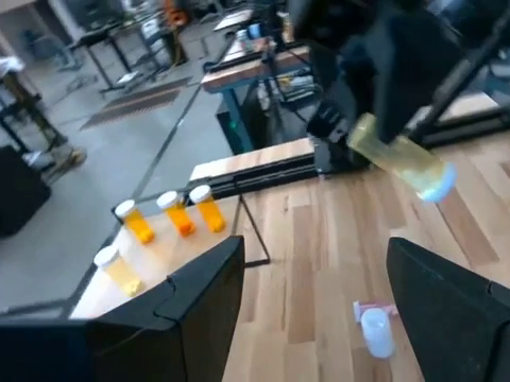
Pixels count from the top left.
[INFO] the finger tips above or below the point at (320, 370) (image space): above
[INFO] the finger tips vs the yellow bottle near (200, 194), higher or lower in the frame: lower
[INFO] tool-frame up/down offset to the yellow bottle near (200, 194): down 0.091 m
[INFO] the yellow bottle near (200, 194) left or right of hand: left
